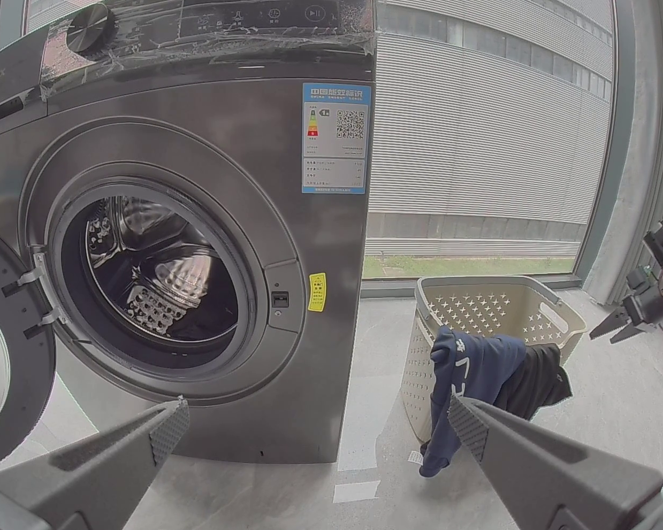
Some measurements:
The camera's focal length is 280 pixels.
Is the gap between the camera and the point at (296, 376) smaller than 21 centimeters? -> no
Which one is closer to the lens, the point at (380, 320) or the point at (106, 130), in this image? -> point at (106, 130)
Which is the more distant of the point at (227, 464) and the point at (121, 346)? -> point at (227, 464)
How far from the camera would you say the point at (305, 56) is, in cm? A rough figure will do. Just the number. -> 22
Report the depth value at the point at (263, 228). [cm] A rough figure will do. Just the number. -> 30
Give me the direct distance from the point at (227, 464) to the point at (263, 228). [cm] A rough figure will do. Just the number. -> 58
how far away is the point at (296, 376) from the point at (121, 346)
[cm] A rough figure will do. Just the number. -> 30
